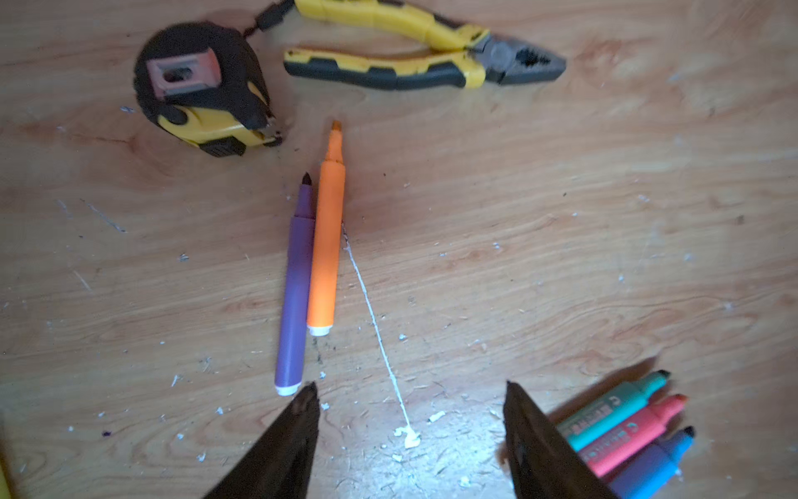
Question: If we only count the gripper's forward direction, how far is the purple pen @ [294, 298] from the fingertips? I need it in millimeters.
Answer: 74 millimeters

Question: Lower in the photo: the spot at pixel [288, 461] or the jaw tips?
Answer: the spot at pixel [288, 461]

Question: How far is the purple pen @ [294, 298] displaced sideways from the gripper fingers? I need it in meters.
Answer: left 0.065 meters

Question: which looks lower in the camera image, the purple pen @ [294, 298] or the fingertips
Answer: the fingertips

